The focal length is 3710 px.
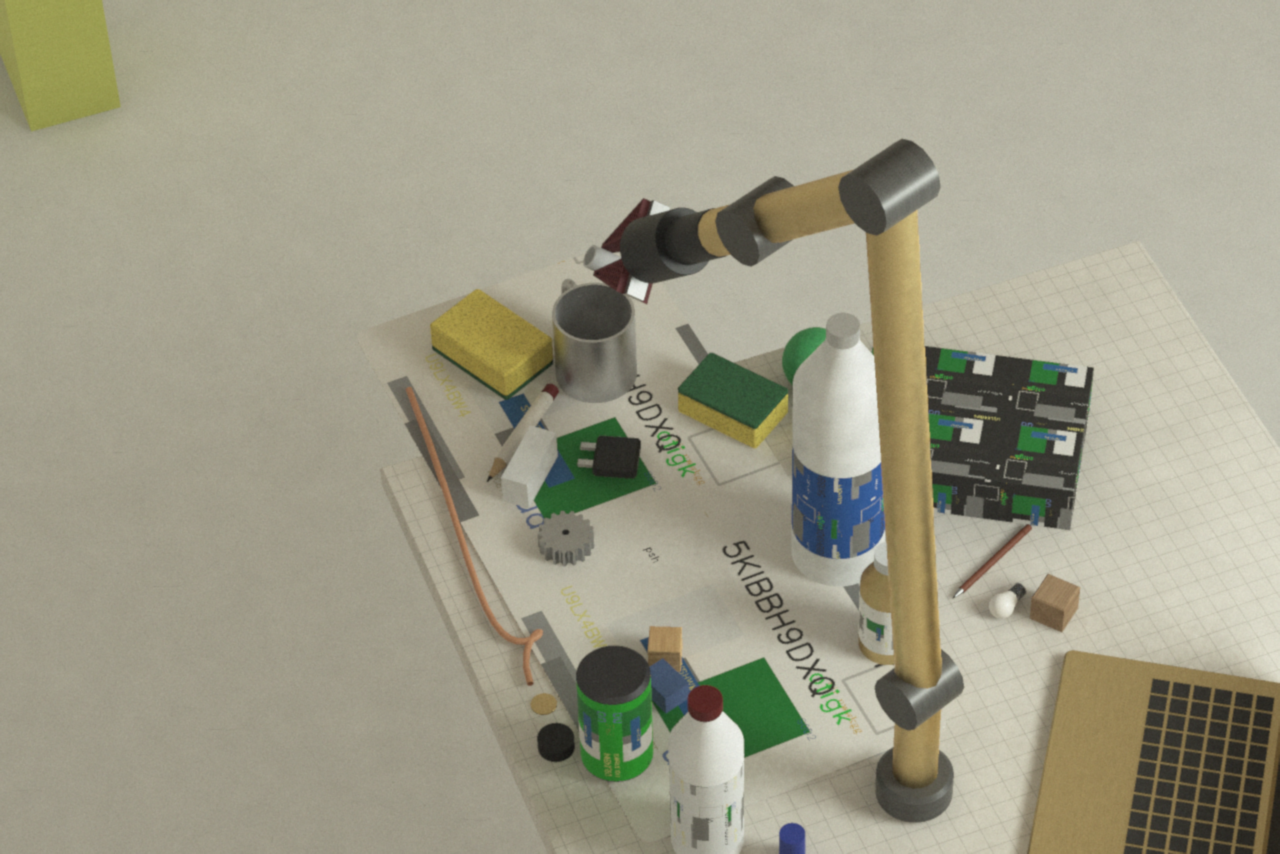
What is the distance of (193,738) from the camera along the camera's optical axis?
173.10 inches

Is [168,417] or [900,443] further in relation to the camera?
[168,417]

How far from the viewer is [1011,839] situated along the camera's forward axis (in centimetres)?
329.0

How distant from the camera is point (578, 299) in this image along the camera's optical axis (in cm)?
364.6

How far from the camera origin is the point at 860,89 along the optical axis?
511.9cm

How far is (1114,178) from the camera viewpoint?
4990mm

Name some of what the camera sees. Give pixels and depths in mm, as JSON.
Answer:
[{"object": "box", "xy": [1006, 435], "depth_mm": 3533}, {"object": "bottle", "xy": [706, 778], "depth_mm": 3176}]

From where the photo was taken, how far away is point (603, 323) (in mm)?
3675

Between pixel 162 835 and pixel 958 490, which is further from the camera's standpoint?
pixel 162 835

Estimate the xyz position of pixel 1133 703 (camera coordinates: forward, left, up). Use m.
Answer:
(3.373, -0.449, -0.252)

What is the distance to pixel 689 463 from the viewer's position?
11.787 ft

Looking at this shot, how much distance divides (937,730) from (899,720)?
0.048m

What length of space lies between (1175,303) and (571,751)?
0.817 m

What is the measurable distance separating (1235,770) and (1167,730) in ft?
0.240

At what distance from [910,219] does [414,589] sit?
182.0 centimetres

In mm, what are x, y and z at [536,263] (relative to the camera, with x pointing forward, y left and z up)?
(4910, 137, 217)

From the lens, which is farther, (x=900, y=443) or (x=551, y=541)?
(x=551, y=541)

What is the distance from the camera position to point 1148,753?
10.936 feet
